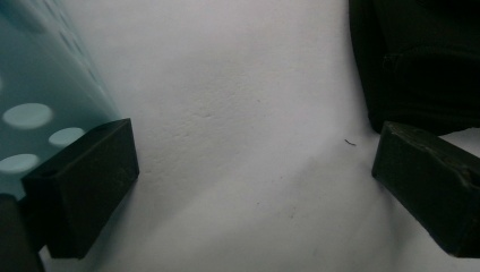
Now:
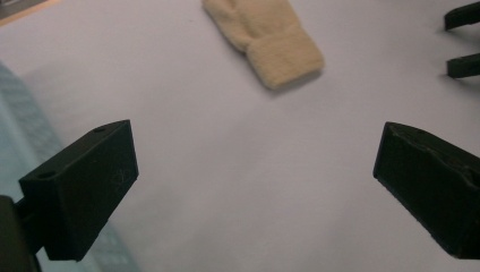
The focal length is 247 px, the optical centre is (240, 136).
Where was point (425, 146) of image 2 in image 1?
on the gripper
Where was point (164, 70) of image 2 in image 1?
out of view
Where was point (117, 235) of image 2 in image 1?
[67, 15]
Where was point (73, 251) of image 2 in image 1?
on the gripper
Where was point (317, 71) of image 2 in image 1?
out of view
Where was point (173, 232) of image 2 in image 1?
[149, 26]
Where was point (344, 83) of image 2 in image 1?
out of view
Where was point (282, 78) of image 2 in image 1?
out of view
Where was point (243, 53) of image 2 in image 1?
out of view
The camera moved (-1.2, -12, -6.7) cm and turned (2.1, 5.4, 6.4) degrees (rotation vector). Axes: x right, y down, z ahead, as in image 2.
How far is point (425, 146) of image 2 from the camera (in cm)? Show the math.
In image 1: it moves with the camera, so can't triangulate
Estimated depth ~ 6.2 cm
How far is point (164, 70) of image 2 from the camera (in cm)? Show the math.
In image 1: out of view, so can't triangulate
Estimated depth ~ 25.5 cm
